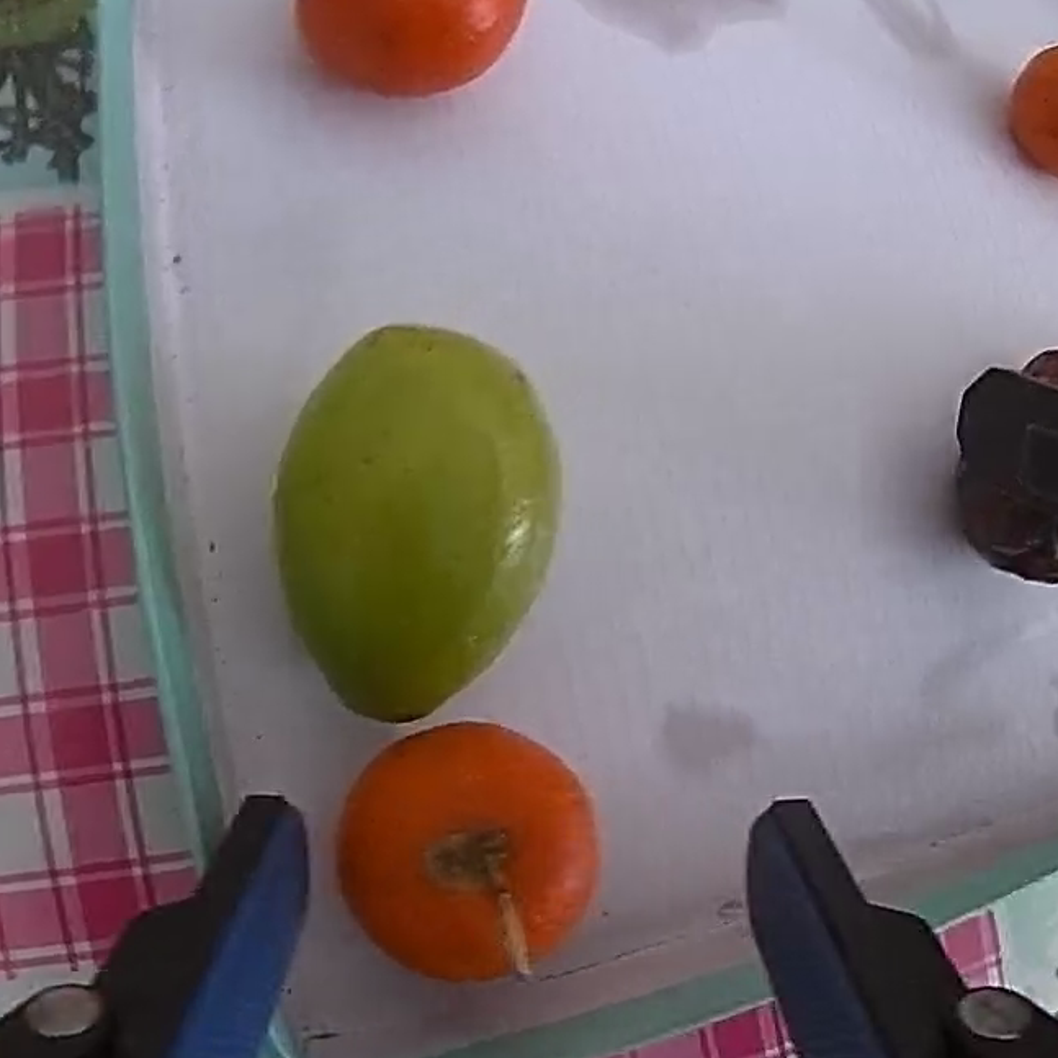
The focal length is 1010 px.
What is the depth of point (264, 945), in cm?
9.5
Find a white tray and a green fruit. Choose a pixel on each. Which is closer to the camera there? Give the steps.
White tray: pixel (749, 260), depth ≈ 18.3 cm
Green fruit: pixel (414, 489), depth ≈ 12.3 cm
Comparison: 12.3 < 18.3
Closer: green fruit
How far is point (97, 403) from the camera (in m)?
0.15
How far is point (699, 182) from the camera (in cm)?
18.3
